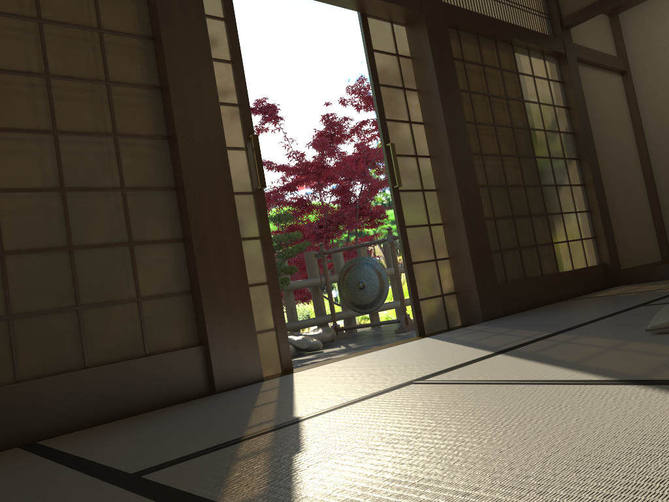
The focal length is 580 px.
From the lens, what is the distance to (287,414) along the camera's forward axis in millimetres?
1805

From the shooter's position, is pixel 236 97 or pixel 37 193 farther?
pixel 236 97

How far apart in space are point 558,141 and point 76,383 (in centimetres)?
451

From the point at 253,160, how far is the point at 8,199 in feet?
4.16

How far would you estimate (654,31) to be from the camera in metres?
6.17

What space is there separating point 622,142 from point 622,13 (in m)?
1.51

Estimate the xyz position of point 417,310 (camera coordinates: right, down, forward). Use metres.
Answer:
(0.55, 0.40, 3.83)

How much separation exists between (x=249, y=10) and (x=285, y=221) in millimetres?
6897

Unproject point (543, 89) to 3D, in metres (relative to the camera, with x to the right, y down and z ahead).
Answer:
(1.90, -1.46, 5.25)

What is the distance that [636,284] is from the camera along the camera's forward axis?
197 inches

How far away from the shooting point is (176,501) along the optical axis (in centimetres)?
111

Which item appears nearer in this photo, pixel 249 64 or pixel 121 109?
pixel 121 109

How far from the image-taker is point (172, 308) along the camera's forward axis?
8.70ft

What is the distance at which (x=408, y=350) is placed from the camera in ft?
9.76

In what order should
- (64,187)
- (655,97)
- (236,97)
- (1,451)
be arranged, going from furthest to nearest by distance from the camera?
1. (655,97)
2. (236,97)
3. (64,187)
4. (1,451)

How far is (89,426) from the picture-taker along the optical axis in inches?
90.5

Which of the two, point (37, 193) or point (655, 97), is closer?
point (37, 193)

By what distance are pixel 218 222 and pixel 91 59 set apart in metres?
0.92

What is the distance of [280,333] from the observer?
3.12m

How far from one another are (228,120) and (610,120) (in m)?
4.51

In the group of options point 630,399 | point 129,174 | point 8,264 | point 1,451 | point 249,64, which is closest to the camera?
point 630,399

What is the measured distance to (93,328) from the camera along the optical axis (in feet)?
7.94

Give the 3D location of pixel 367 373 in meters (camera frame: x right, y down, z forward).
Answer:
(0.14, 0.51, 2.40)
